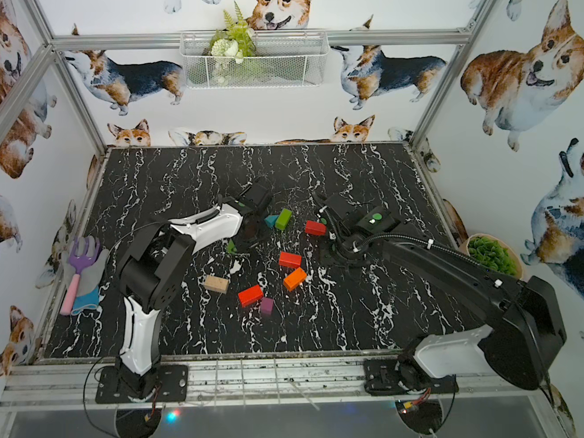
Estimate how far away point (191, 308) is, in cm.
86.5
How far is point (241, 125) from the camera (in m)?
1.24
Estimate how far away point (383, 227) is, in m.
0.57
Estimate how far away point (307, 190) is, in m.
1.11
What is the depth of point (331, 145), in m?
1.26
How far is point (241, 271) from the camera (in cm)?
92.9
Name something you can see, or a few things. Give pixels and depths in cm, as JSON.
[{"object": "purple cube block", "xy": [268, 304], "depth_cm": 86.2}, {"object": "red block", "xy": [287, 260], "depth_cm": 92.3}, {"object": "natural wood block", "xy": [218, 284], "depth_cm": 87.7}, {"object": "red block", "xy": [248, 297], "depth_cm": 85.6}, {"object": "orange block", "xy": [295, 279], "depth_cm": 88.8}]
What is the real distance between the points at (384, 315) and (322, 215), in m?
0.39
